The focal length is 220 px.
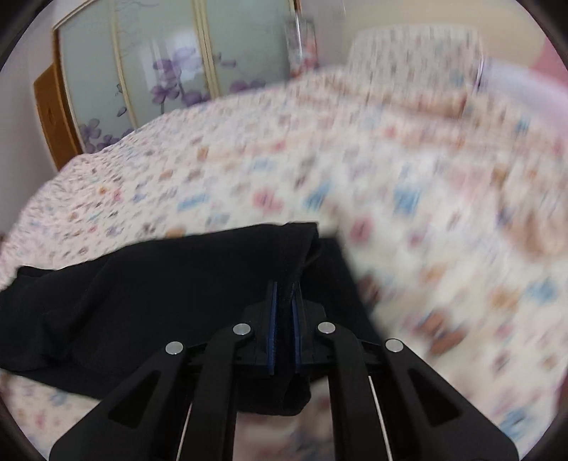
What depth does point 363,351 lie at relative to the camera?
0.070 meters

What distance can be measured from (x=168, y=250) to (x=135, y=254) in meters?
0.047

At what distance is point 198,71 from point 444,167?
6.883 ft

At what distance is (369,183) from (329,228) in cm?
8.7

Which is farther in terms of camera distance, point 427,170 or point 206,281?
point 427,170

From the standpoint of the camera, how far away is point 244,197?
0.278 metres

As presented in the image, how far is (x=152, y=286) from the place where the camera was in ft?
0.586

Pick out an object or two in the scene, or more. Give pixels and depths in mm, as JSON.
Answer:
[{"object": "pants", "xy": [141, 301], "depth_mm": 166}]

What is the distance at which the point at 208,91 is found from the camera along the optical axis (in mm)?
1634

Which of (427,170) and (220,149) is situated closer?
(427,170)

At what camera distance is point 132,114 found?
151.0 centimetres

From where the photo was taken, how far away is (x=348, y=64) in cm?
74.4

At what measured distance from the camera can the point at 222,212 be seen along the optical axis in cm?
26.2

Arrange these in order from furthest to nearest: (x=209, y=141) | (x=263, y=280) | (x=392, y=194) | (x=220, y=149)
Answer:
(x=209, y=141), (x=220, y=149), (x=392, y=194), (x=263, y=280)

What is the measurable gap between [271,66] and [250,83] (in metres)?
0.261

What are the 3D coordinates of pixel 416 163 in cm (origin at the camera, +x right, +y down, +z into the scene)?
(19.0, -9.7, 26.2)

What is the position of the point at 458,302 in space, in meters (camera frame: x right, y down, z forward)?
(0.131, 0.054, 0.120)

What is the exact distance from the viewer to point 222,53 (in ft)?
4.674
